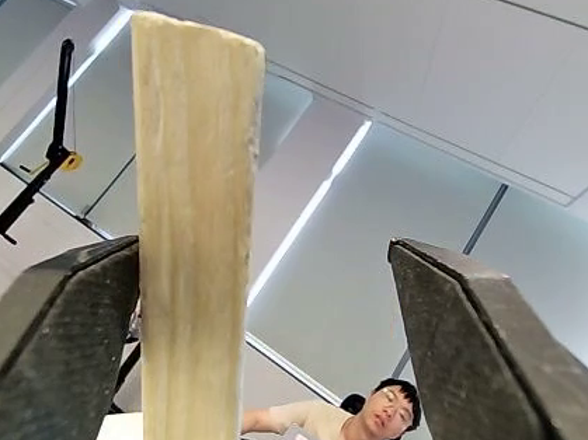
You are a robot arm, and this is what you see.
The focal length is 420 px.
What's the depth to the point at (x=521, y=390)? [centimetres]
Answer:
~5.5 centimetres
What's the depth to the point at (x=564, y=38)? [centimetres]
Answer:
~158.6 centimetres
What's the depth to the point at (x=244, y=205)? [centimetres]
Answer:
~8.9 centimetres
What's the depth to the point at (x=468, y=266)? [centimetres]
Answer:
~7.7 centimetres
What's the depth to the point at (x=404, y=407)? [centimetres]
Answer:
~123.1 centimetres
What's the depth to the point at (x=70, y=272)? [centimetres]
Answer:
~7.4 centimetres
